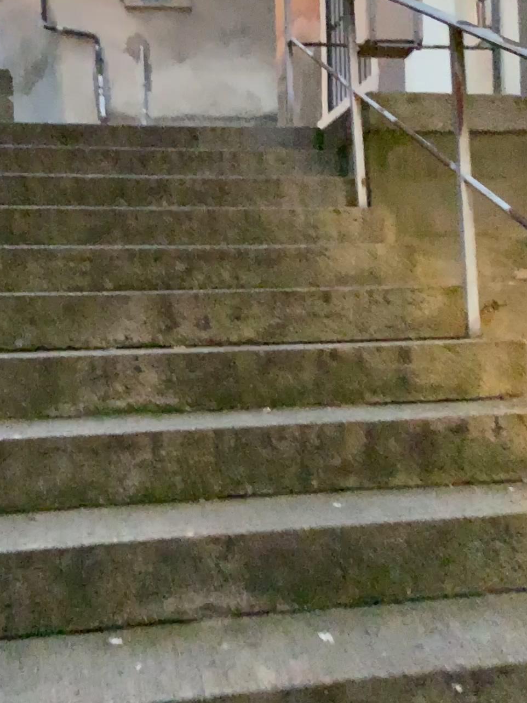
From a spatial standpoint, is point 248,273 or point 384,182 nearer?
point 248,273

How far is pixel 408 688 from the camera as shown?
54.5 inches

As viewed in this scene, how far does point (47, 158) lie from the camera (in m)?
3.81

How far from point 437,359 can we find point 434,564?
2.92ft

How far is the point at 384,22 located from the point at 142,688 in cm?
418

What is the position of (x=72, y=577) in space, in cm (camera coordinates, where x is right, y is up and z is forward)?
(-35, -41, 157)

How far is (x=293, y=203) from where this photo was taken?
3486 mm

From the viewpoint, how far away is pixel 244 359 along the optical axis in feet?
7.76

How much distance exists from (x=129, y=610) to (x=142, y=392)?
2.35ft

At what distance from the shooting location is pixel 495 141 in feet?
12.8

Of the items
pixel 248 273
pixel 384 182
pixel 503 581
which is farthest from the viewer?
pixel 384 182

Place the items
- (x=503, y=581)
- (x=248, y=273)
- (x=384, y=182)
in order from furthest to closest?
(x=384, y=182), (x=248, y=273), (x=503, y=581)

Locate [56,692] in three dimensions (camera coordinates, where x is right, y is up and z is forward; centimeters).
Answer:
(-32, -52, 131)

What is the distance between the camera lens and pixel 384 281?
2891 mm

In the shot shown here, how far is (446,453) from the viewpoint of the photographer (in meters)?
2.08

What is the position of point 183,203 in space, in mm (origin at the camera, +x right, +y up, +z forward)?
(-311, 573, 3366)

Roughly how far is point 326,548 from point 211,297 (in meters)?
1.21

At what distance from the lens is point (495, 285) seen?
3.61 meters

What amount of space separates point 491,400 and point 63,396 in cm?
110

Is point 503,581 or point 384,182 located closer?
point 503,581

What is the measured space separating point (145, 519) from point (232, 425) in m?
0.35

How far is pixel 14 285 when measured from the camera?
8.69 feet
